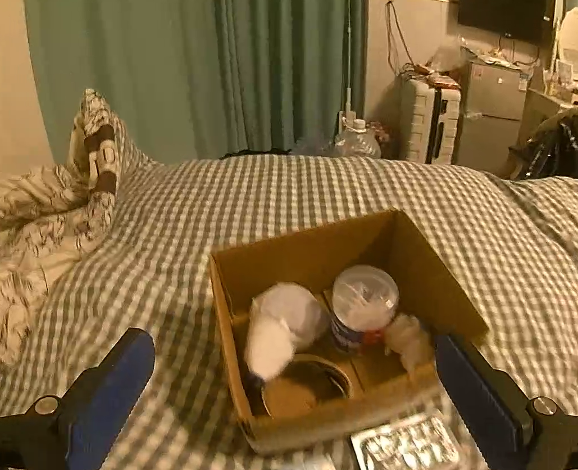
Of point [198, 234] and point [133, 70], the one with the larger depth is point [133, 70].
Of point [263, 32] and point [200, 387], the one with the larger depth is point [263, 32].
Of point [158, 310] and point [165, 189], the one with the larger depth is point [165, 189].
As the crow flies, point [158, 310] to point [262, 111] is 2060 mm.
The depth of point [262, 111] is 2235 mm.
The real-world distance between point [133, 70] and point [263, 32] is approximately 1178 mm.
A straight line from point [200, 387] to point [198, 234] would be 262 mm long.
